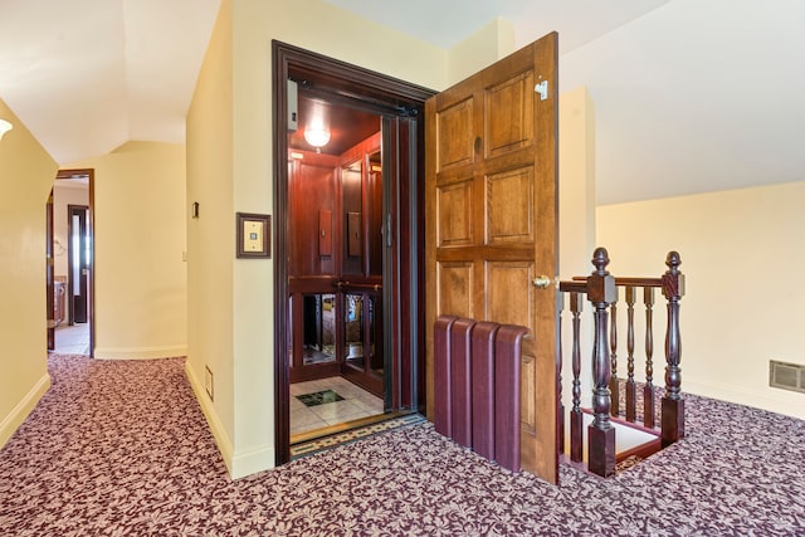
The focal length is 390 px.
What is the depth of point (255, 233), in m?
1.931
